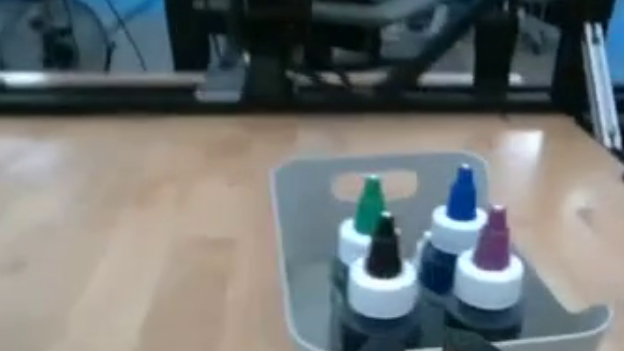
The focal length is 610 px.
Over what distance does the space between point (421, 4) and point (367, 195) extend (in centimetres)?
85.2

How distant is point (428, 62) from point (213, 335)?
0.468 meters

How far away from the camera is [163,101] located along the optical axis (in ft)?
2.352

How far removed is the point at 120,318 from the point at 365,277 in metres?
0.203

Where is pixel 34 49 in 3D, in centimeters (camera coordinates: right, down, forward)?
(-135.7, -61.0, 317.5)

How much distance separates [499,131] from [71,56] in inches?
112.95

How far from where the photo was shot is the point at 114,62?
321.8 centimetres

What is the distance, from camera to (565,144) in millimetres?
636

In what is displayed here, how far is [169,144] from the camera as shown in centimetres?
63.5

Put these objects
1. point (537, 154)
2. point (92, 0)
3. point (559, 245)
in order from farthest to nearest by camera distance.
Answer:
point (92, 0)
point (537, 154)
point (559, 245)

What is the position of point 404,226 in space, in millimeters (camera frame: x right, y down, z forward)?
(64, 35, 410)

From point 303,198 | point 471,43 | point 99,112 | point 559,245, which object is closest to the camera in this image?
point 303,198

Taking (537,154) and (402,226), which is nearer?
(402,226)

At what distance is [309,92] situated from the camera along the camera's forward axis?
73.1 cm

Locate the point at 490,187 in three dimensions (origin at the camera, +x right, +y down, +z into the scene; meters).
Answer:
(0.162, 0.011, 0.541)

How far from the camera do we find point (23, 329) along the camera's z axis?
14.49 inches

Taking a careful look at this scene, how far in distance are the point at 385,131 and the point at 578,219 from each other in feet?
0.808

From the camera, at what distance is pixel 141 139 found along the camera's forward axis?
65.1 centimetres

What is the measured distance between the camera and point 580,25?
68.4 centimetres

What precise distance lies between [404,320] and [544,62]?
0.681m

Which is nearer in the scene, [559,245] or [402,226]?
[402,226]

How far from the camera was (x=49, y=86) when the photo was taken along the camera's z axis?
76.7cm

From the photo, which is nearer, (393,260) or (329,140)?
(393,260)
